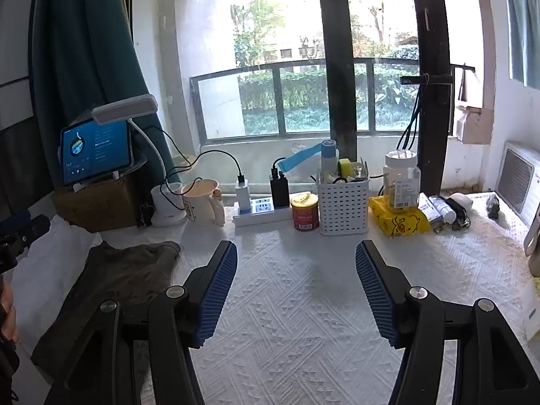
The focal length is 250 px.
gripper aperture needed for the white basket? -> Approximately 9.1 cm.
Find the distance between the white basket and the camera. -> It's roughly 44.2 cm from the lens.
Now find how far the white basket @ (342, 202) is from the dark garment @ (128, 276). -> Roughly 42.3 cm in a straight line.
